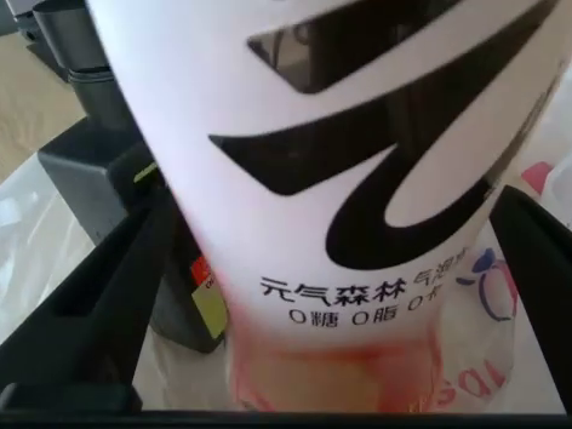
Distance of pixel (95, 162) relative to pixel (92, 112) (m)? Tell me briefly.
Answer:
Looks like 0.019 meters.
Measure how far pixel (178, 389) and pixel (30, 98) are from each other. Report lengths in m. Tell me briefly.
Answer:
Roughly 0.401 meters in a straight line.
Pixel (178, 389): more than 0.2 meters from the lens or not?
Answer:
No.
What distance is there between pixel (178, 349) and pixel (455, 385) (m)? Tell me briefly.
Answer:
approx 0.108 meters
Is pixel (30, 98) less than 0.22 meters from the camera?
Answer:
No.
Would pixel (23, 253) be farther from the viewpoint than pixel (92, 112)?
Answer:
Yes.
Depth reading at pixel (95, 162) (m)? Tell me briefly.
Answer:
0.108 meters or so.
